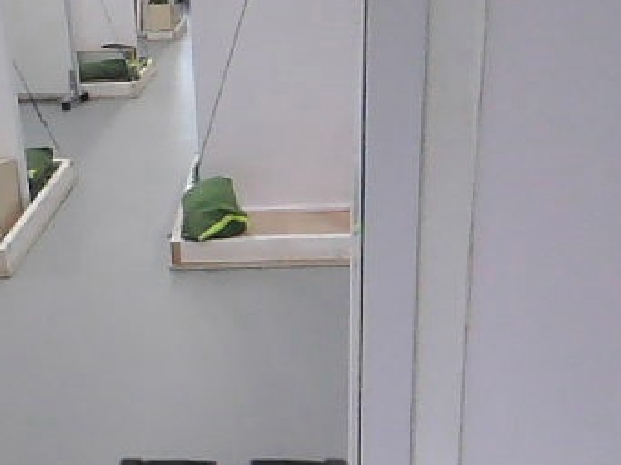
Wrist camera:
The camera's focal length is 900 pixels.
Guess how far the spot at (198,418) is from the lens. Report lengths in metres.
Around 1.873 metres

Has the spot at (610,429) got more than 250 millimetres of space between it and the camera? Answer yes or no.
Yes

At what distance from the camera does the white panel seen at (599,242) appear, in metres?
Around 0.536 metres

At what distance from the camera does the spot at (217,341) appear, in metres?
Around 2.232 metres

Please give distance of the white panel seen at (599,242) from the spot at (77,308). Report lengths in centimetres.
Around 208.7 centimetres

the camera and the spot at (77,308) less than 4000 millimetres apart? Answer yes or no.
Yes

